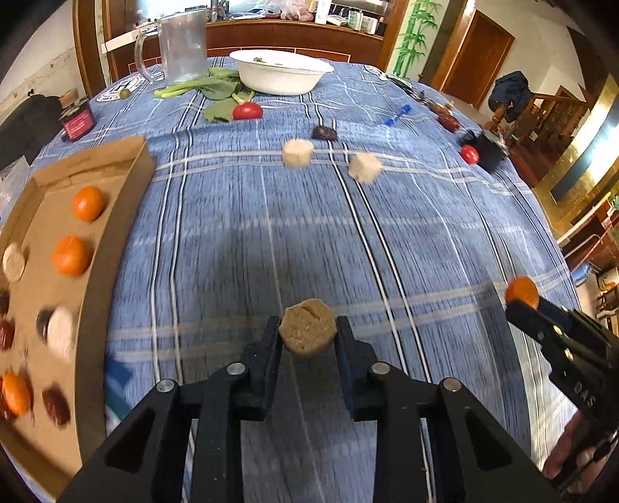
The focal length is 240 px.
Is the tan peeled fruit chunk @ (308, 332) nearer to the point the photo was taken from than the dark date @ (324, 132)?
Yes.
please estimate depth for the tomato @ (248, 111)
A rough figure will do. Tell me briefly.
It's about 8 inches away.
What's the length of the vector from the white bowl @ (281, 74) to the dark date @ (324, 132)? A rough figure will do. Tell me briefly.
About 5 inches apart.
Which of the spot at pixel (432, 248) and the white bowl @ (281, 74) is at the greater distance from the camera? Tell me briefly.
the white bowl @ (281, 74)
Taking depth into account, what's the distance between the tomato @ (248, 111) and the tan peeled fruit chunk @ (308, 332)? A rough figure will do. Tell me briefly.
9 inches or so.
